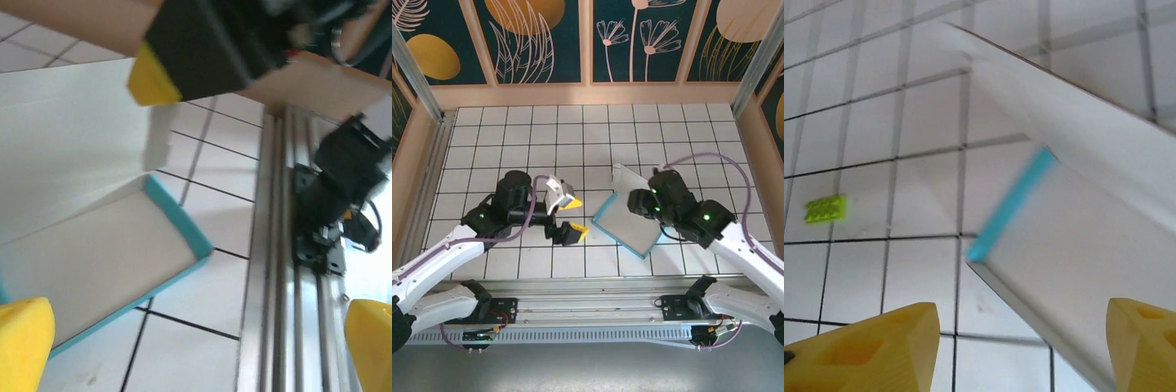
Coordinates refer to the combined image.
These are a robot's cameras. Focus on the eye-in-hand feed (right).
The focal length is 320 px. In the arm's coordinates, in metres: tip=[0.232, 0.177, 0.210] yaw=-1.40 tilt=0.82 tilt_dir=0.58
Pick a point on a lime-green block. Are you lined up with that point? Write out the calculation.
Lime-green block: pixel (825, 209)
Where the gripper would land, going straight down: (1115, 297)
Error right in the picture ≈ -0.356 m
Error up in the picture ≈ 0.113 m
Picture right, in the arm's axes = (cos(yaw), sin(yaw)) = (cos(-1.40), sin(-1.40)) = (0.170, -0.985)
Picture up, in the arm's axes = (-sin(yaw), cos(yaw)) = (0.985, 0.170)
Move = error right × picture right + error up × picture up = -0.356 × (0.170, -0.985) + 0.113 × (0.985, 0.170) = (0.051, 0.370) m
New position = tip + move = (0.232, 0.177) + (0.051, 0.370) = (0.283, 0.547) m
Length of the move = √(0.051² + 0.370²) = 0.373 m
Lined up (within 0.02 m)? 0.373 ≥ 0.02, so no
